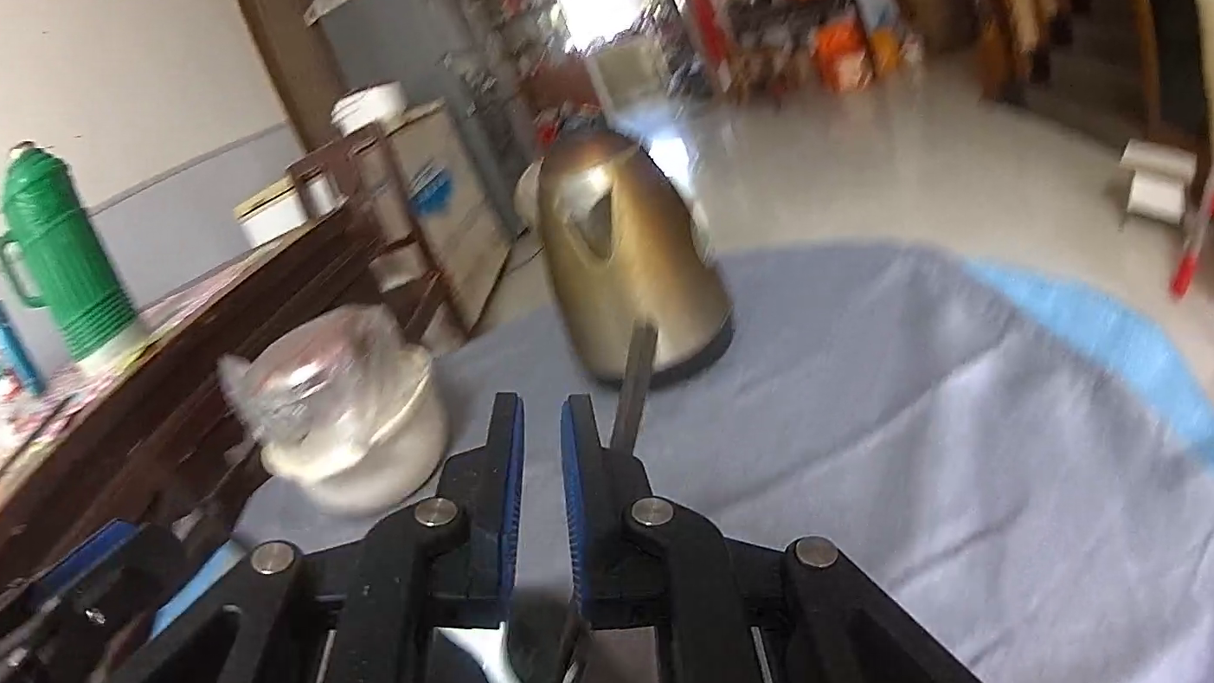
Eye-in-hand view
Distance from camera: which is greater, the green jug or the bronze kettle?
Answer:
The green jug
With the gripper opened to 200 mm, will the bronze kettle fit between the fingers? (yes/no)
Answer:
Yes
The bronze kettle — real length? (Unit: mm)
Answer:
223 mm
